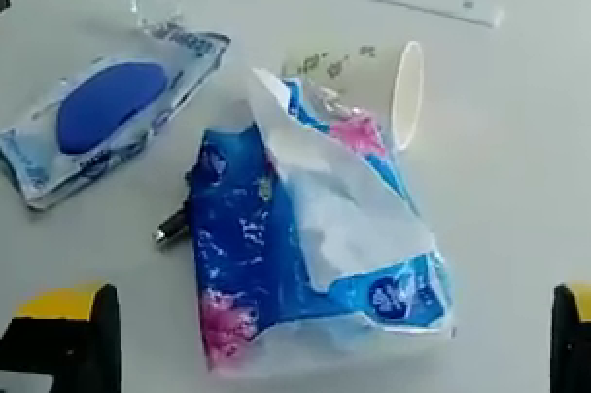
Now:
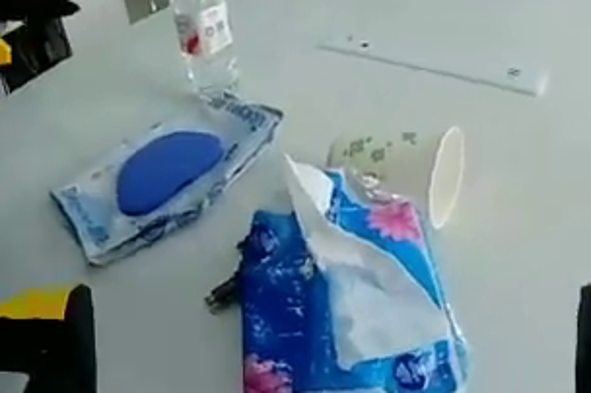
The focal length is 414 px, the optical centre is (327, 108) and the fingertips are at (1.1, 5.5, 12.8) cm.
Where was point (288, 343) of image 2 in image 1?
[249, 271]
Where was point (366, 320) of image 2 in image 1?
[339, 231]
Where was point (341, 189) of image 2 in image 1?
[298, 101]
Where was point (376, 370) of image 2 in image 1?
[354, 293]
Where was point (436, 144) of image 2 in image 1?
[397, 58]
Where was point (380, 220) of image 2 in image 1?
[341, 136]
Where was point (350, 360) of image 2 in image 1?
[326, 280]
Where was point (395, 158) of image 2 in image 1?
[353, 72]
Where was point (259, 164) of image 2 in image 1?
[205, 90]
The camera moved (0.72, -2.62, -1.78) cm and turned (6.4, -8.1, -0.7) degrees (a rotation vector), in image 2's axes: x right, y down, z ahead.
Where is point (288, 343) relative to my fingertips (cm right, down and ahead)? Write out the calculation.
In image 1: (249, 271)
Lens distortion: too large to triangulate
Depth by eye: about 17.7 cm
Right of the camera: about -1.9 cm
Down from the camera: about 11.4 cm
Offset = (right, down, depth) - fingertips = (-1.9, 11.4, 17.7) - (1.1, 5.5, 12.8) = (-3.0, 5.9, 4.9) cm
If I closed now, would that point be between the fingertips? no
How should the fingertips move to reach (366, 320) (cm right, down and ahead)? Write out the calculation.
In image 1: (339, 231)
Lens distortion: too large to triangulate
Depth by eye: about 15.2 cm
Right of the camera: about 1.6 cm
Down from the camera: about 8.6 cm
Offset = (right, down, depth) - fingertips = (1.6, 8.6, 15.2) - (1.1, 5.5, 12.8) = (0.5, 3.1, 2.4) cm
If I closed now, would that point be between the fingertips? no
